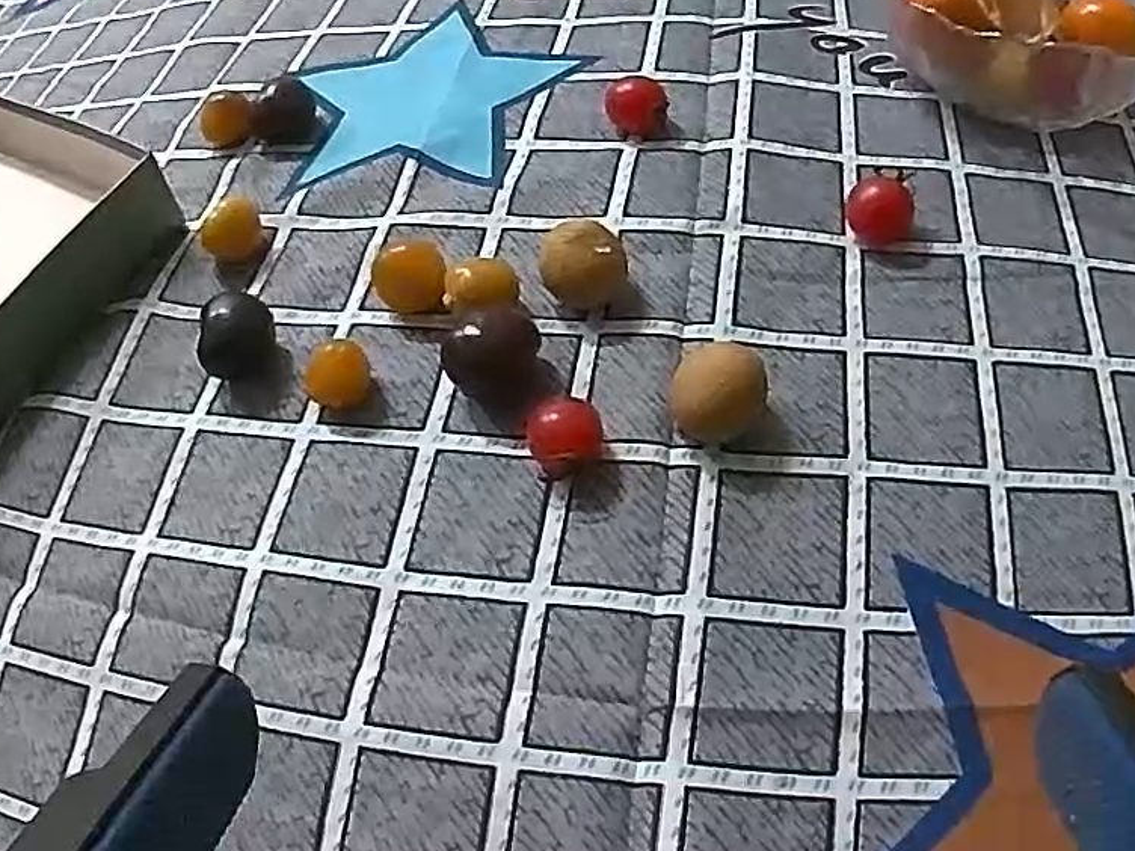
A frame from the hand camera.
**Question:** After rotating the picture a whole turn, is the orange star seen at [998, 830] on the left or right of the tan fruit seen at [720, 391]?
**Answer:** Right

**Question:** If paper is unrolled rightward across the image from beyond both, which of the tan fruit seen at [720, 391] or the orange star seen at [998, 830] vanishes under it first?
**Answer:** The tan fruit

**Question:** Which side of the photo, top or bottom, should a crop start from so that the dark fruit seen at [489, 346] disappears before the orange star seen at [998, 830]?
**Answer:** Top

